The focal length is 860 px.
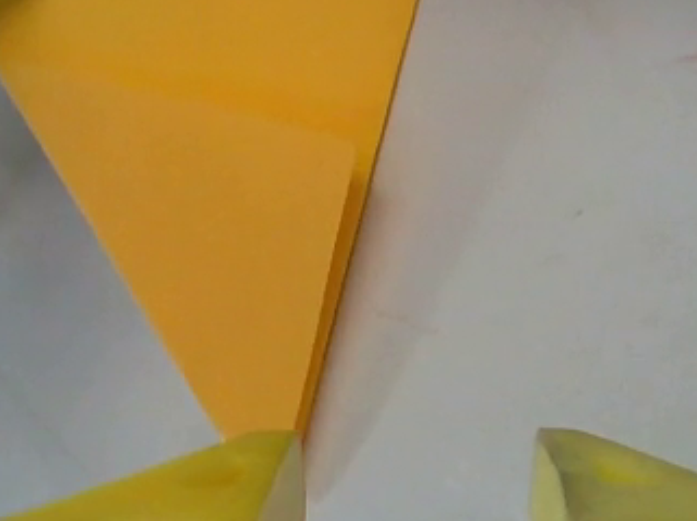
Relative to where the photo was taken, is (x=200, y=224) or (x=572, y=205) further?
(x=200, y=224)

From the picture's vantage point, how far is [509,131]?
0.609ft

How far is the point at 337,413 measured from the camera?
0.21 meters

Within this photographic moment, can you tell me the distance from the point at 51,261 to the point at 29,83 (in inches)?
4.51

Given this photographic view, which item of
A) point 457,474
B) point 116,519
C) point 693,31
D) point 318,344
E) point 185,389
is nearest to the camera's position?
point 116,519

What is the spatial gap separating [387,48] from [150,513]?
151mm

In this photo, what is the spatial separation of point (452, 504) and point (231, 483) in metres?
0.12

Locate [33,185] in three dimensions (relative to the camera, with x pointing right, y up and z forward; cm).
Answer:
(-11.7, 2.8, 32.4)

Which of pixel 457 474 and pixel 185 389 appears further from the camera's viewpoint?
pixel 185 389

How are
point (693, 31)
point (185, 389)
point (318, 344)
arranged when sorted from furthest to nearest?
point (185, 389)
point (318, 344)
point (693, 31)

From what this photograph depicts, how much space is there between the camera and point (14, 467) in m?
0.32

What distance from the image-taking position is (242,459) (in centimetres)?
8.6

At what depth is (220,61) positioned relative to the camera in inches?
8.15

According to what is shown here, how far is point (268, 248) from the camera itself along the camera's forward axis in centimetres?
20.5

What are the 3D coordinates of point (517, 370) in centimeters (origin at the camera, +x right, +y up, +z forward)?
(3.6, -2.3, 18.1)

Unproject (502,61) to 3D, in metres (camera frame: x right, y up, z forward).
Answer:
(0.035, 0.045, 0.187)

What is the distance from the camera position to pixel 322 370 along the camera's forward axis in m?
0.22

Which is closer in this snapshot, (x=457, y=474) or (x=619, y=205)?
(x=619, y=205)

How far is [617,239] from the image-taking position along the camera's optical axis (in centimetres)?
16.7

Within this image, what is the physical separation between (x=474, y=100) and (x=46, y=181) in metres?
0.19

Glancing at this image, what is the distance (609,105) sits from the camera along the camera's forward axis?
17.0cm

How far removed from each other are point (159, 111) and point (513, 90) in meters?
0.08

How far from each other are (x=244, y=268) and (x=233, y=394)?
3.1 cm
